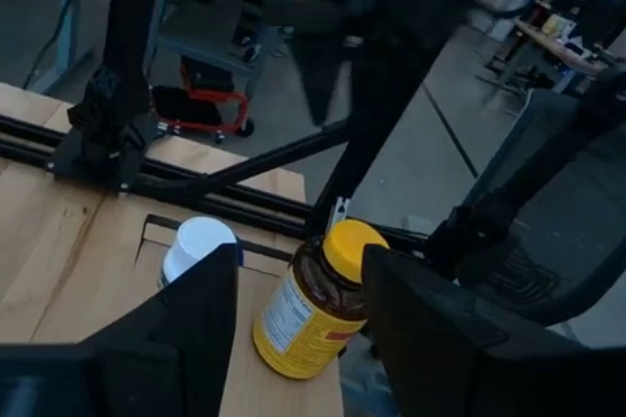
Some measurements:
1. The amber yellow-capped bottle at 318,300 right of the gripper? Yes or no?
yes
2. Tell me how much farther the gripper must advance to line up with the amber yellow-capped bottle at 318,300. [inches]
6 in
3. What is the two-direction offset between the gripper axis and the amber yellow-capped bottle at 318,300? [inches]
right 1 in, down 5 in
